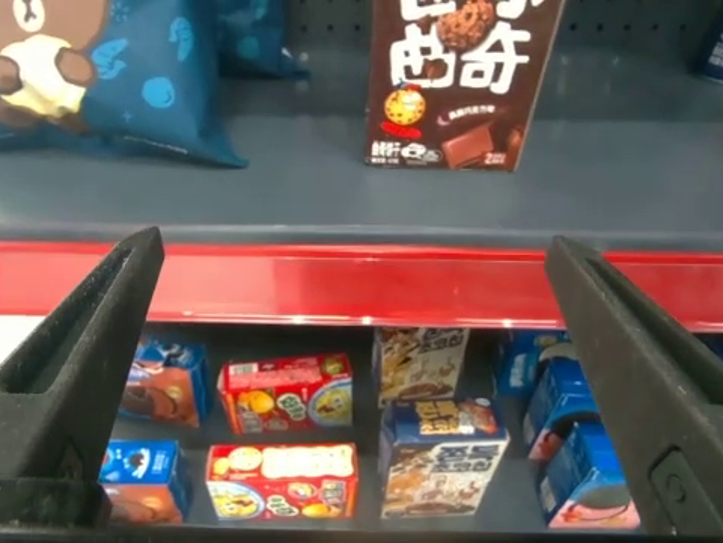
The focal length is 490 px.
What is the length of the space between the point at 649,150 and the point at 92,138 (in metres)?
0.34

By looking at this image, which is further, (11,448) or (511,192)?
(511,192)

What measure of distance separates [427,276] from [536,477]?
0.43 m

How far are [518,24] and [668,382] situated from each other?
0.691 feet

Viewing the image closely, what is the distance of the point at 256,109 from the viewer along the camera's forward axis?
1.140ft

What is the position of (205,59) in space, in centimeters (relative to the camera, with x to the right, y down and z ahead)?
(-8.8, -11.9, 27.2)

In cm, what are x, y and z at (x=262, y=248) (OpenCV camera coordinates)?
(-4.9, -1.1, 24.1)

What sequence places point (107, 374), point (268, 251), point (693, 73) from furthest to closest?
point (693, 73)
point (268, 251)
point (107, 374)

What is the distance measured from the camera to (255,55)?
0.37 meters

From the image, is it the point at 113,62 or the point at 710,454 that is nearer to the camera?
the point at 710,454

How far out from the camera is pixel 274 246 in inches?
9.53

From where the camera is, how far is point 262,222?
0.25 m

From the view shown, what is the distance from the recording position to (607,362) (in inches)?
4.15

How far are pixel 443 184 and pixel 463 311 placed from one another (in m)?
0.08

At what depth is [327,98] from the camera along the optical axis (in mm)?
366

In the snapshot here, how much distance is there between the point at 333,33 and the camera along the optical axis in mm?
445

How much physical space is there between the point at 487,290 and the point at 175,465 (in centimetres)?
36.6

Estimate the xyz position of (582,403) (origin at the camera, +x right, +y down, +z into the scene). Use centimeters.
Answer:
(22.7, 13.7, 53.5)

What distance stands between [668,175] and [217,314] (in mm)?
274

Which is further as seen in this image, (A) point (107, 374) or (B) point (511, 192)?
(B) point (511, 192)

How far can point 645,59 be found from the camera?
1.498 ft

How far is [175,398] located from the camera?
0.55 m

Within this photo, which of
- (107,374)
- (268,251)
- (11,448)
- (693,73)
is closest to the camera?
(11,448)
